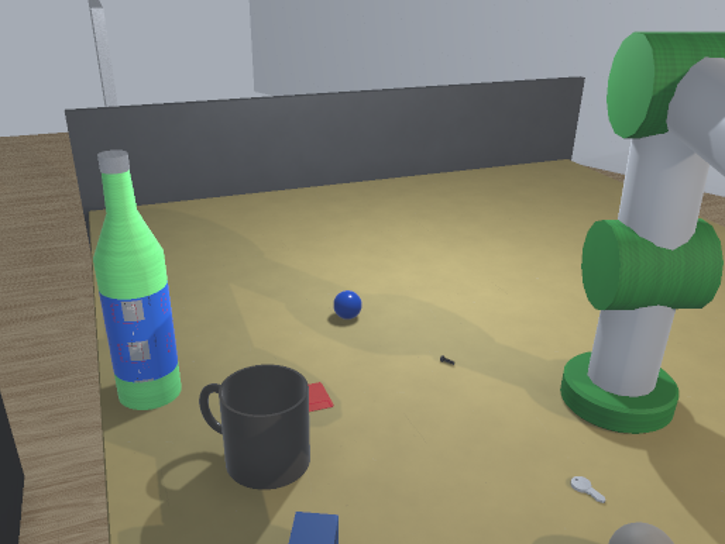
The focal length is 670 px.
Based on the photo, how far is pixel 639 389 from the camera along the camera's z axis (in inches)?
30.32

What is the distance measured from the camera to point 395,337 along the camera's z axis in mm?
949

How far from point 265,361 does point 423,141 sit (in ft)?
2.891

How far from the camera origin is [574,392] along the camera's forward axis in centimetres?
78.8

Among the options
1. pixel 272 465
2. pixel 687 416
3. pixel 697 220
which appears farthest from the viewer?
pixel 687 416

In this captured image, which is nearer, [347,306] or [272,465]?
[272,465]

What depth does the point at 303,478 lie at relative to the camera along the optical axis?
0.689 metres

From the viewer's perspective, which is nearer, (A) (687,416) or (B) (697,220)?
(B) (697,220)

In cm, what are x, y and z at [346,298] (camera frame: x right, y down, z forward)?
(-2.4, 3.8, 97.1)

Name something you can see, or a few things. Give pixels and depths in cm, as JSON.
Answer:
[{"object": "ball", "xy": [347, 305], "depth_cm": 96.8}, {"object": "bottle", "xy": [134, 295], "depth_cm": 72.2}]

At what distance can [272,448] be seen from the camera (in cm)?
65.2

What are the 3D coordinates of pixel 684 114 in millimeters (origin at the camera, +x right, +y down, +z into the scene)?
(287, -140, 609)

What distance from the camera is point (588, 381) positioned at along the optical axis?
0.800 meters

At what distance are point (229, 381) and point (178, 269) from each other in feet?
1.622

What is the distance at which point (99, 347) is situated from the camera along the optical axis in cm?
91.0

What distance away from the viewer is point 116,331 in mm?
743

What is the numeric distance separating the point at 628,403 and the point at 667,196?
9.44 inches

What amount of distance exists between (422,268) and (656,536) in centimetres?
65.7
